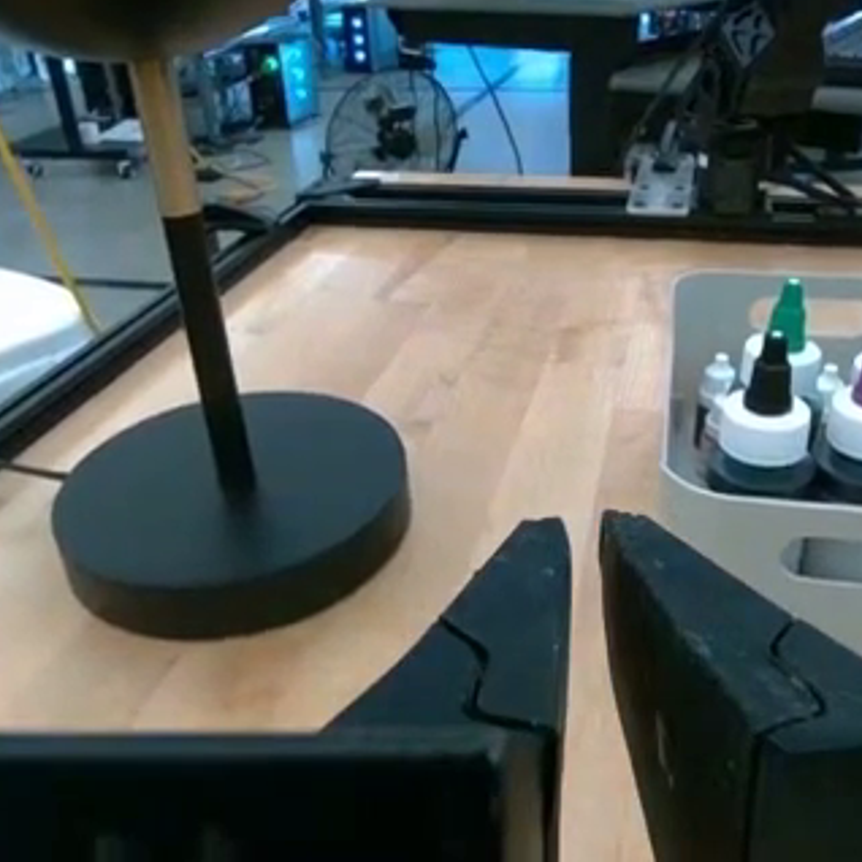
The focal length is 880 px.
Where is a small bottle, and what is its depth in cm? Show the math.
Pixel: (760, 467)
Opposite edges: (761, 351), (761, 497)
Span in the image = 497 − 351 = 146 px
Real span ≈ 4.6 cm
Depth = focal length × real span / span in the image = 880 × 4.6 / 146 = 27.7 cm
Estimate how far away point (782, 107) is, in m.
0.669
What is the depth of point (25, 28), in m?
0.254
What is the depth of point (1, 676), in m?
0.322
